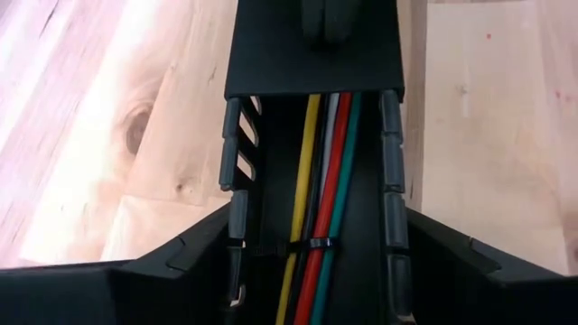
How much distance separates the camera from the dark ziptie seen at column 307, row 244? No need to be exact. 10 cm
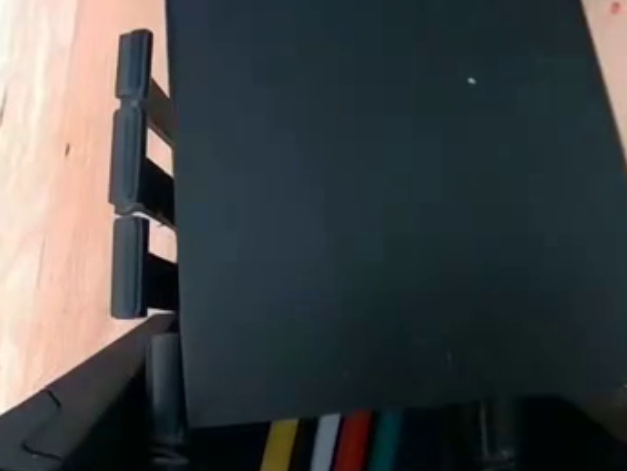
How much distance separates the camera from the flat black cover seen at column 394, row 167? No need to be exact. 7 cm
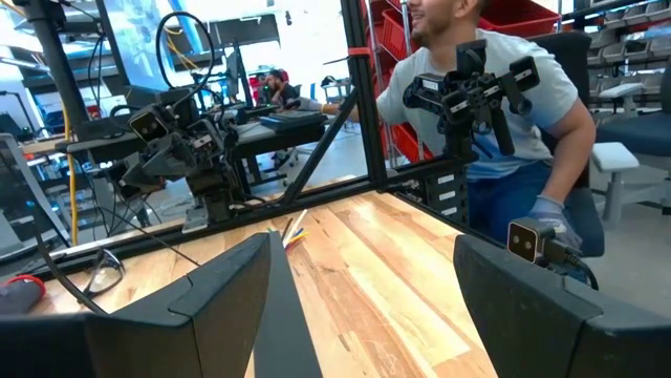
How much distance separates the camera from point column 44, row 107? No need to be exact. 425 cm
